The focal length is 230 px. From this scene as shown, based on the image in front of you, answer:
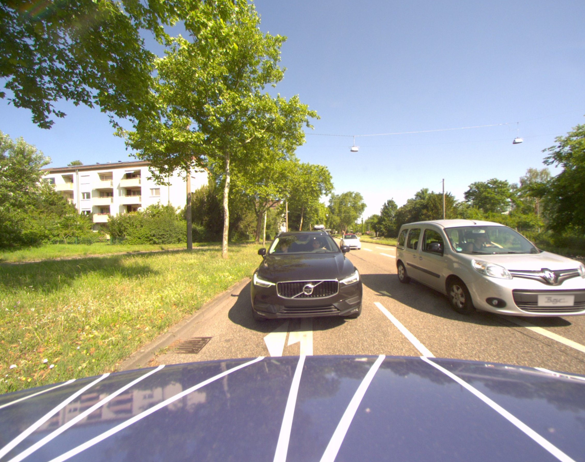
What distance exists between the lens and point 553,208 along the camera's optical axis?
17.7 meters

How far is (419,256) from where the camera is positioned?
5368 mm

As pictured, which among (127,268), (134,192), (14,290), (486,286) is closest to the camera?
(486,286)

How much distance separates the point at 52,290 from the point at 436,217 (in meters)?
49.9

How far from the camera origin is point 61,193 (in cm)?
4271

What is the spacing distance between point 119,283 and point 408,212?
179 ft

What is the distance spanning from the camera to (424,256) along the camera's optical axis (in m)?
5.27

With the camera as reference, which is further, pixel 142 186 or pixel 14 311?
pixel 142 186

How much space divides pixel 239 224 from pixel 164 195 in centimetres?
1319

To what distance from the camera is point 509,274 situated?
11.4 ft

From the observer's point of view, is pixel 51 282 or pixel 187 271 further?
pixel 187 271

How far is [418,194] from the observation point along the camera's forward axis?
52928 mm

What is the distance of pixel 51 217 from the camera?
33.8m

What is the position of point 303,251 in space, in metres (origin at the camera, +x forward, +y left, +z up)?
(6.93, -0.36, -0.60)

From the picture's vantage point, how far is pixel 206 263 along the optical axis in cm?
1124

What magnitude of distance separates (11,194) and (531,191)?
3503 centimetres

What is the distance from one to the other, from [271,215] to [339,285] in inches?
2890

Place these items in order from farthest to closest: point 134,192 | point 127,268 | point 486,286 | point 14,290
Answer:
point 134,192 > point 127,268 > point 14,290 > point 486,286

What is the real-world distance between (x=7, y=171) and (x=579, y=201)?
119ft

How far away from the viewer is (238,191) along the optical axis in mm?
25677

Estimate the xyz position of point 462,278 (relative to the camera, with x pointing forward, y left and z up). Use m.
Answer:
(3.85, -2.91, -0.82)

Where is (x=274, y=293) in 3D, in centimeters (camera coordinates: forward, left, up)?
(345, 26, -93)

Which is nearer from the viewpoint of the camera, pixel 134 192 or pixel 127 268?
pixel 127 268
